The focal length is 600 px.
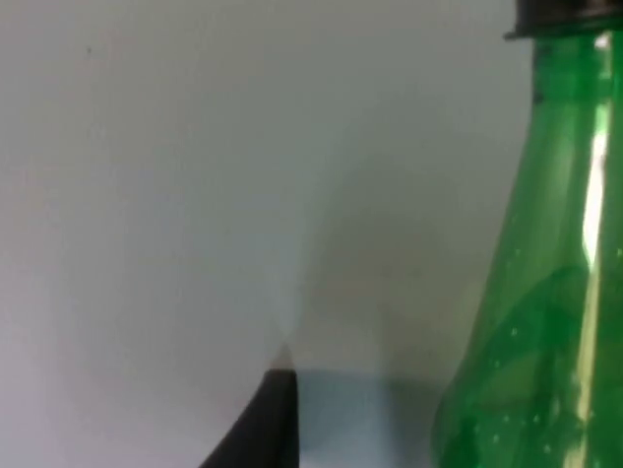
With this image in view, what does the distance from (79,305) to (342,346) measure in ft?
0.166

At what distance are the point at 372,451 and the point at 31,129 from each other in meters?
0.090

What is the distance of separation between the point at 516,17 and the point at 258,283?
0.065 meters

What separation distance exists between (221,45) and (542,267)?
68 millimetres

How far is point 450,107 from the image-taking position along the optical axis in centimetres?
10.8

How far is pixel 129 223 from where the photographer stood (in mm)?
110

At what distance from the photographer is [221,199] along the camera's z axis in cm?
11.0

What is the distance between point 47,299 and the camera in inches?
4.45

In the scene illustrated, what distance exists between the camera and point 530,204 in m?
0.109

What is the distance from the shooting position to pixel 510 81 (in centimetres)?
10.7

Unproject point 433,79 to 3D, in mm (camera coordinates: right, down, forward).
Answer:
(21, -27, 107)

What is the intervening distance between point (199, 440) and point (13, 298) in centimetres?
4.5

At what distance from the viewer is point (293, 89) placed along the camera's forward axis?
0.106m

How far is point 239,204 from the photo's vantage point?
11.0cm

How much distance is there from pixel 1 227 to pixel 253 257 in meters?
0.045

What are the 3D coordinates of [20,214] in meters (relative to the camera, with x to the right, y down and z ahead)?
(-0.052, -0.003, 0.109)

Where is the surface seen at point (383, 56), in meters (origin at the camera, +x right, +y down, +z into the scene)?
(0.012, -0.031, 0.105)

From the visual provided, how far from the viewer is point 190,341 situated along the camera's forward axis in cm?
11.7
